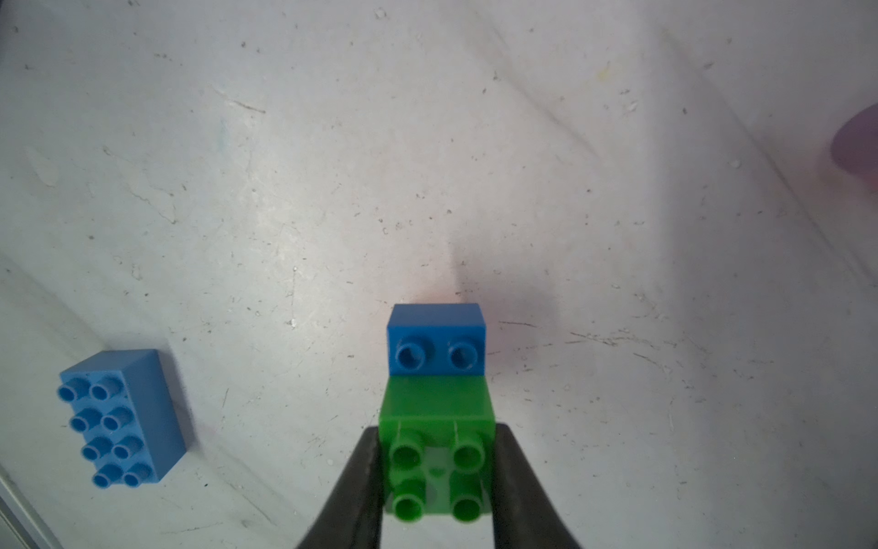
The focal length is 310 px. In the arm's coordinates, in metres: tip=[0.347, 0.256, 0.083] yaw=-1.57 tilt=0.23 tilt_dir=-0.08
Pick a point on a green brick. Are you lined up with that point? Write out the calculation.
Green brick: at (437, 427)
Spot straight below the gripper: (436, 444)
Gap right in the picture: about 0.000 m
Gap up in the picture: about 0.013 m
Picture right, in the arm's axes = (cos(yaw), sin(yaw)) = (cos(-1.57), sin(-1.57)) = (0.001, -1.000)
Picture up, in the arm's axes = (-sin(yaw), cos(yaw)) = (1.000, 0.001)
Move = gap right * picture right + gap up * picture up = 0.000 * (0.001, -1.000) + 0.013 * (1.000, 0.001) = (0.013, 0.000) m
Target = tip + move = (0.347, 0.256) + (0.013, 0.000) = (0.360, 0.256) m
Distance to move = sqrt(0.013^2 + 0.000^2) = 0.013 m
Lined up (within 0.02 m)? 0.013 < 0.02, so yes
